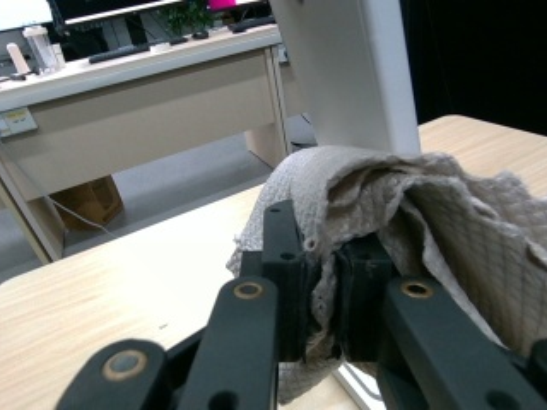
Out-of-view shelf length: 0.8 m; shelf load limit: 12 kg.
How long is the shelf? The shelf is 0.8 m long.
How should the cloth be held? Pinch it firmly between the fingers.
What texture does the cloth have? A quilted, diamond-like texture.
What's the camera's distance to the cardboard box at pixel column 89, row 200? Approximately 1.82 m
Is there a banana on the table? No, there is no banana on the table.
